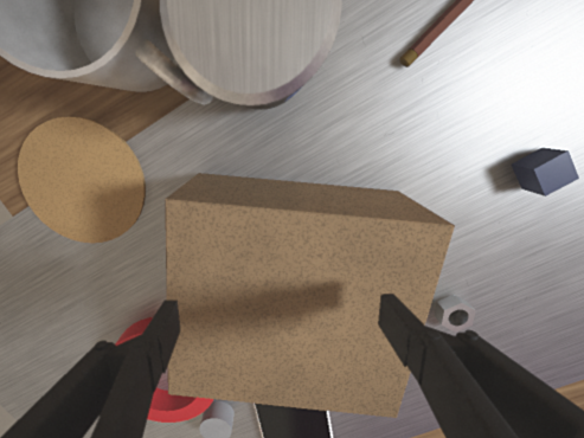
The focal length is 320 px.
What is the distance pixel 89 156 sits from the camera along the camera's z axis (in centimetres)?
23.6

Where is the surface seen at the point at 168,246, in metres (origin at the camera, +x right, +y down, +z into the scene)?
(-0.072, 0.016, 0.177)

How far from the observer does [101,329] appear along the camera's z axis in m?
0.289

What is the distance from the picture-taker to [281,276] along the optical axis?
187mm

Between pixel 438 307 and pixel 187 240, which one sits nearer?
pixel 187 240

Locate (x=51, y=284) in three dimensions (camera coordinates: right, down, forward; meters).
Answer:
(-0.224, 0.061, 0.272)

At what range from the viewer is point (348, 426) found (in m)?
0.340

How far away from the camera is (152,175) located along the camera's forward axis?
0.813ft

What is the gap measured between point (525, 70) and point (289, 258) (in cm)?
21.2

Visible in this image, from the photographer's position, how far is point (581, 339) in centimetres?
31.7

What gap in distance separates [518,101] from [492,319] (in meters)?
0.183

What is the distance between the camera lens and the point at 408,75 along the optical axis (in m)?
0.239

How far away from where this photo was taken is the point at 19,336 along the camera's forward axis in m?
0.287

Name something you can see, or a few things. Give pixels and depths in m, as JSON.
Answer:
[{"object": "cube", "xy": [545, 171], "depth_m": 0.242}, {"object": "pencil", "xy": [456, 8], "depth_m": 0.221}, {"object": "mug", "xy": [70, 10], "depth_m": 0.203}, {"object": "box", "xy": [295, 290], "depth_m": 0.190}, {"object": "cylinder", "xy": [217, 422], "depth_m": 0.305}, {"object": "nut", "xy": [457, 319], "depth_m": 0.298}]

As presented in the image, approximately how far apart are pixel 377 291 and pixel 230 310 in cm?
8.8

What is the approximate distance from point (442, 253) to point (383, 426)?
251 mm
